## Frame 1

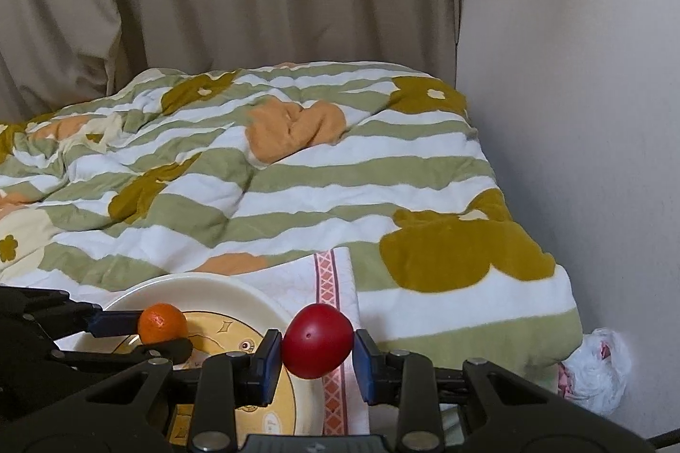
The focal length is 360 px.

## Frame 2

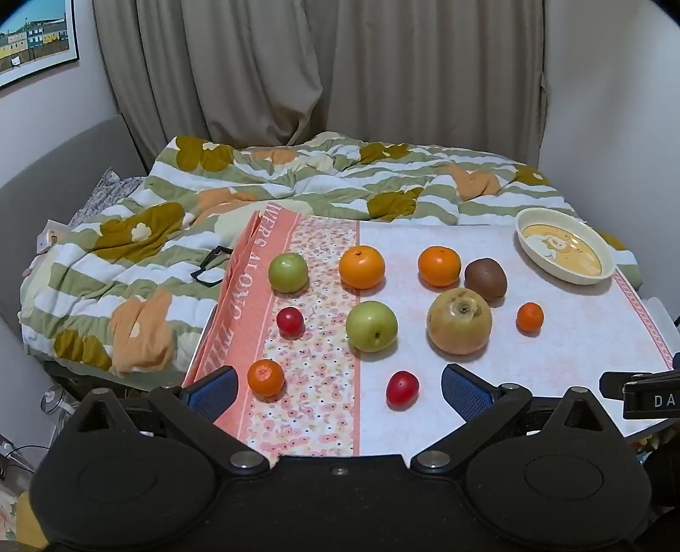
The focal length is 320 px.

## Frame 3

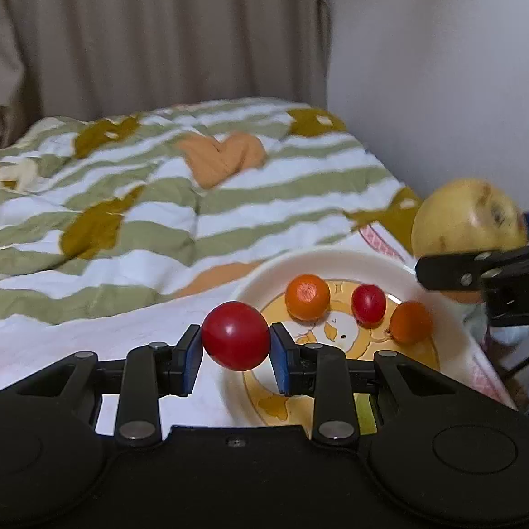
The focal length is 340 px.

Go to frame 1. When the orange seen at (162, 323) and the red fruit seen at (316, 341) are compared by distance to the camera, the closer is the red fruit.
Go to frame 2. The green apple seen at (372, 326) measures 5.3cm across.
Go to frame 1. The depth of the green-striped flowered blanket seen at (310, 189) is 64.8cm.
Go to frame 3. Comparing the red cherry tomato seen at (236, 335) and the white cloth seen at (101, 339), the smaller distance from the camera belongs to the red cherry tomato.
